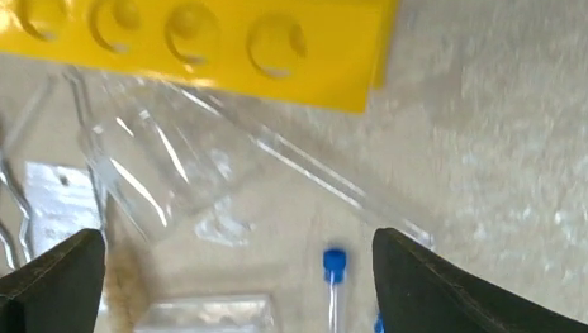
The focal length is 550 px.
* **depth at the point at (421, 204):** 0.30 metres.
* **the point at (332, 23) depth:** 0.19 metres.
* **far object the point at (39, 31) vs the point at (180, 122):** The point at (180, 122).
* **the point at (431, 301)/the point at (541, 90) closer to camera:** The point at (431, 301).
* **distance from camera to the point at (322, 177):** 0.30 metres.
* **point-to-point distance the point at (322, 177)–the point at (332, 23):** 0.12 metres.
